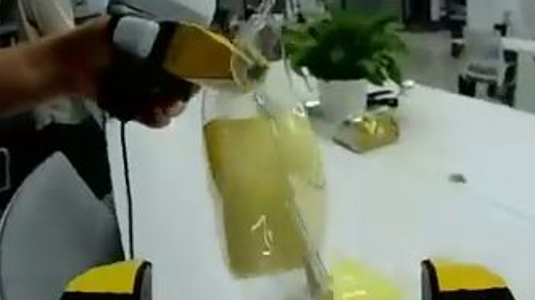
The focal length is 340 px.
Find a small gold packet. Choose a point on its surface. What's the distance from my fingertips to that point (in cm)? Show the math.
Where the fingertips would meet: at (313, 255), depth ~ 12.8 cm
Small gold packet: at (373, 129), depth ~ 76.7 cm
Forward = object depth - fingertip depth = 76.7 - 12.8 = 63.9 cm
Right of the fingertips ~ 19.0 cm
Down from the fingertips ~ -2.5 cm
Total distance = sqrt(forward**2 + right**2 + down**2) = sqrt(63.9**2 + 19.0**2 + (-2.5)**2) = 66.7 cm
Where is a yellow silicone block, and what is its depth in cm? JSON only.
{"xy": [363, 299], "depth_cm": 31.7}
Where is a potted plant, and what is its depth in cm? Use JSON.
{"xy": [348, 49], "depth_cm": 87.3}
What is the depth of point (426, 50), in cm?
474.9
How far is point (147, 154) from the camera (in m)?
0.846
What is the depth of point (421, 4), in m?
5.092
